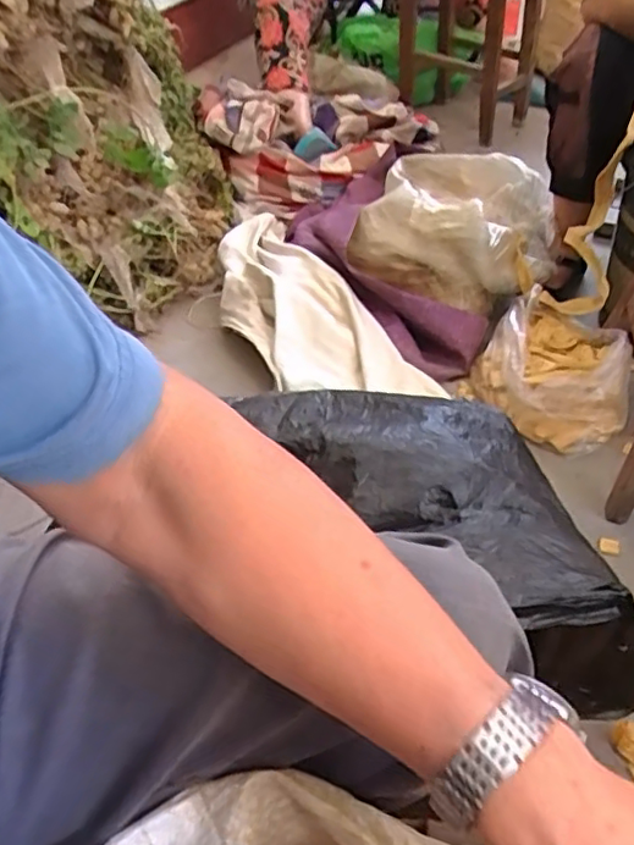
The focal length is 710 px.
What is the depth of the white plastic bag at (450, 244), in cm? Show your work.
Opposite edges: (349, 239), (553, 239)
Physical span ≈ 38.7 cm
Span in pixels = 553 - 349 = 204 px
Depth = focal length · physical span / span in pixels = 710 · 38.7 / 204 = 134.7 cm
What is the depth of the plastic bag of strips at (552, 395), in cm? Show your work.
Opposite edges: (487, 343), (627, 415)
Physical span ≈ 26.2 cm
Span in pixels = √((627 - 487)² + (415 - 343)²) = 157 px
Depth = focal length · physical span / span in pixels = 710 · 26.2 / 157 = 118.5 cm
